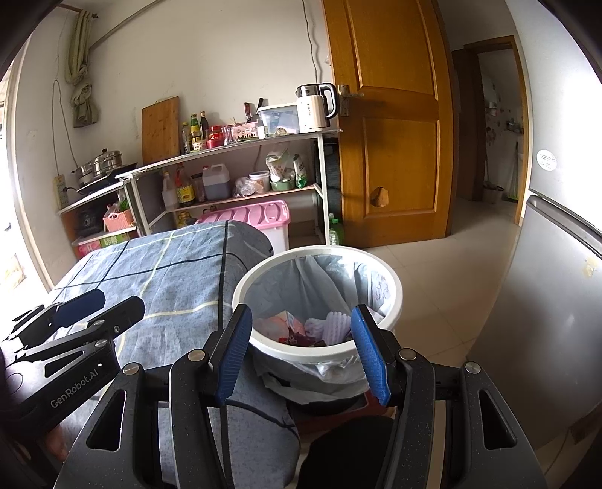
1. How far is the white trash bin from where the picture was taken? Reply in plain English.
307 millimeters.
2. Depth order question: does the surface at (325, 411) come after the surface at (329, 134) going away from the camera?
no
